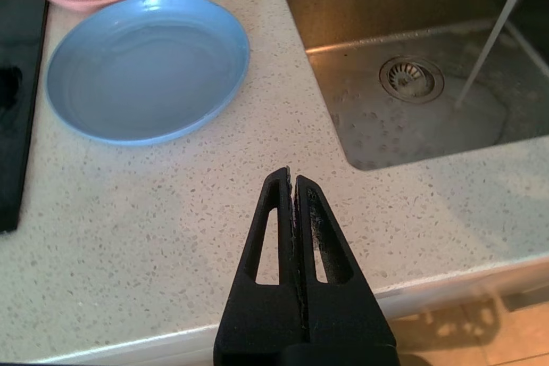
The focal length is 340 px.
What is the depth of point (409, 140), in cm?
55.0
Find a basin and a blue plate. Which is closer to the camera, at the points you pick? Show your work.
Basin: pixel (394, 48), depth ≈ 64.0 cm
Blue plate: pixel (149, 63), depth ≈ 37.2 cm
Comparison: 37.2 < 64.0
Answer: blue plate
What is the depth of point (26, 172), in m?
0.314
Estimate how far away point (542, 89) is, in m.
0.581
